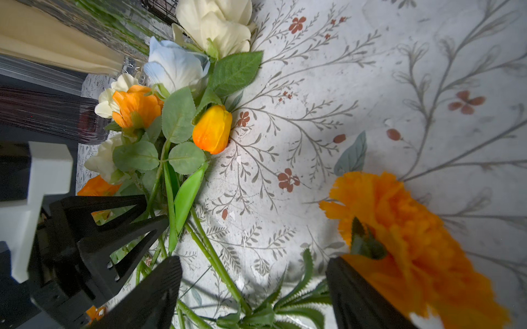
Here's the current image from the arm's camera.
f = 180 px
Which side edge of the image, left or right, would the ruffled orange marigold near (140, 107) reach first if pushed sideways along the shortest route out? left
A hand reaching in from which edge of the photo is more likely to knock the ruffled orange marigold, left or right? left
